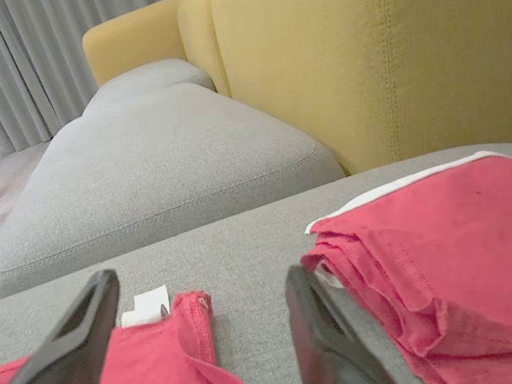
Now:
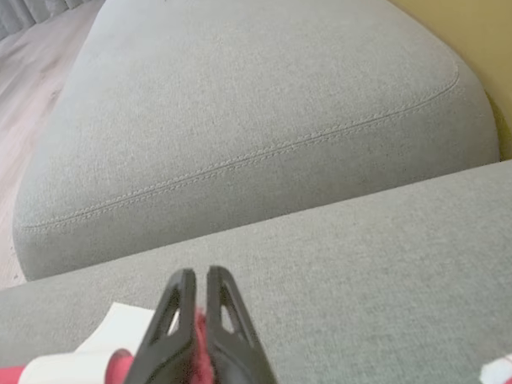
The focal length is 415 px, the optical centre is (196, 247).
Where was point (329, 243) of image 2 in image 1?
[232, 222]
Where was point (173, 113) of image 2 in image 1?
[121, 184]
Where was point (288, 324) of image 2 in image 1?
[207, 253]
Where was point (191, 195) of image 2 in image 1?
[138, 235]
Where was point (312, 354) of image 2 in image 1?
[222, 260]
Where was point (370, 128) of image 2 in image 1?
[262, 181]
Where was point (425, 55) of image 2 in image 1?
[293, 138]
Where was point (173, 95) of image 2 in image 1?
[121, 174]
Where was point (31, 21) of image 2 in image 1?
out of view
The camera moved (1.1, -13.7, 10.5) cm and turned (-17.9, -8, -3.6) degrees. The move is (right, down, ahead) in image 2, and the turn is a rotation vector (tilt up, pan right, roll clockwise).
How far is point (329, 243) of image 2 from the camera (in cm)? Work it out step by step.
Match in image 1: (232, 222)
Lens distortion: small
Corrected for the turn = (232, 222) rotated by (17.9, 8, 3.6) degrees = (303, 87)
Shift in y = 87 - 243 = -156 px
Pixels from centre = 87 - 247 = -160 px
Depth = (focal length · move down - pixels from centre · move ahead) / shift = (415 · (-13.7) - (-160) · 10.5) / (-156) = (-5685.5 - (-1680)) / (-156) = -4005.5 / (-156) = 25.7 cm
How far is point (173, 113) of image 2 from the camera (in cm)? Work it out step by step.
Match in image 1: (121, 184)
Lens distortion: small
Corrected for the turn = (121, 184) rotated by (17.9, 8, 3.6) degrees = (184, 39)
Shift in y = 39 - 113 = -74 px
Pixels from centre = 39 - 247 = -208 px
Depth = (focal length · move down - pixels from centre · move ahead) / shift = (415 · (-13.7) - (-208) · 10.5) / (-74) = (-5685.5 - (-2184)) / (-74) = -3501.5 / (-74) = 47.3 cm
